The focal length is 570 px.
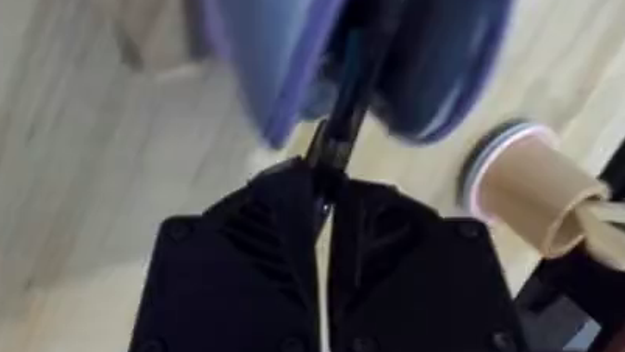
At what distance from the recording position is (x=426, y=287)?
0.13m

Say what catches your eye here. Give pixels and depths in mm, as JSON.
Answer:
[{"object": "slim black pen", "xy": [364, 47], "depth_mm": 189}]

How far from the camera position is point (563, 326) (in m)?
3.06

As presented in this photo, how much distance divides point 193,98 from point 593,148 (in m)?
0.34

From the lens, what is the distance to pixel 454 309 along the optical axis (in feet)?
0.41

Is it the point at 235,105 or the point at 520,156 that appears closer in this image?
the point at 235,105

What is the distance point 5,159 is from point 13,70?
39 millimetres

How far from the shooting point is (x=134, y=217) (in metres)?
0.28

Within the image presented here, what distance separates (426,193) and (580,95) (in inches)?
5.53

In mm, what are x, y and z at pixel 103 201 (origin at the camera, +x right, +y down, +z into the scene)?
(-97, 12, 266)

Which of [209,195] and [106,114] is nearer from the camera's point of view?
[106,114]

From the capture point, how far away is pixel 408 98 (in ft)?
0.70

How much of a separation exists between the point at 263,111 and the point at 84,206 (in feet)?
0.41

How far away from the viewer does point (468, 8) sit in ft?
0.60

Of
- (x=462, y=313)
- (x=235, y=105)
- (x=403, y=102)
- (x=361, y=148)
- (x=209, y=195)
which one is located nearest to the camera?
(x=462, y=313)

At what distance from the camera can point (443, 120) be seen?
20.5 centimetres

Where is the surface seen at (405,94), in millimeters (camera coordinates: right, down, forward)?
(35, -31, 214)

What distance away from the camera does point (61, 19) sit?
214mm
